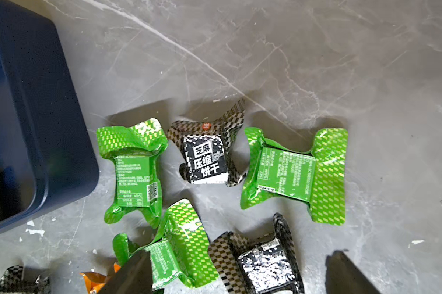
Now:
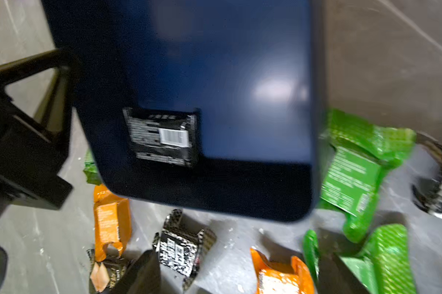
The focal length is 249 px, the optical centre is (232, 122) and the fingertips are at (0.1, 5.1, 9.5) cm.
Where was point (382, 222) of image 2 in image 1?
[173, 203]
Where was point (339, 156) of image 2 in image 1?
[120, 164]
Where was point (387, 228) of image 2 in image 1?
[175, 206]
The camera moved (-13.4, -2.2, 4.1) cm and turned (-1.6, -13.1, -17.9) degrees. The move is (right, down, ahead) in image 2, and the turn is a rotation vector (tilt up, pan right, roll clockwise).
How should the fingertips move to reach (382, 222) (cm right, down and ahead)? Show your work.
In image 1: (173, 203)
Lens distortion: small
Without the rotation = (173, 203) rotated by (1.6, 13.1, 17.9) degrees = (211, 180)
Parallax in x = 211 - 382 = -171 px
Pixels from centre = 211 - 232 = -21 px
Depth = (focal length · move right - pixels from centre · move ahead) / parallax = (249 · (-13.4) - (-21) · 4.1) / (-171) = (-3336.6 - (-86.1)) / (-171) = -3250.5 / (-171) = 19.0 cm
Right of the camera ≈ 11.5 cm
Down from the camera ≈ 7.2 cm
From the fingertips = (right, down, depth) - fingertips = (11.5, 7.2, 19.0) - (0.1, 5.1, 9.5) = (11.4, 2.1, 9.5) cm
Between the fingers? no
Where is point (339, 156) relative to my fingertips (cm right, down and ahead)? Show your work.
In image 1: (120, 164)
Lens distortion: small
Without the rotation = (120, 164) rotated by (1.6, 13.1, 17.9) degrees = (177, 129)
Parallax in x = 177 - 339 = -162 px
Pixels from centre = 177 - 232 = -55 px
Depth = (focal length · move right - pixels from centre · move ahead) / parallax = (249 · (-13.4) - (-55) · 4.1) / (-162) = (-3336.6 - (-225.5)) / (-162) = -3111.1 / (-162) = 19.2 cm
Right of the camera ≈ 8.3 cm
Down from the camera ≈ 2.4 cm
From the fingertips = (right, down, depth) - fingertips = (8.3, 2.4, 19.2) - (0.1, 5.1, 9.5) = (8.2, -2.7, 9.7) cm
Between the fingers? no
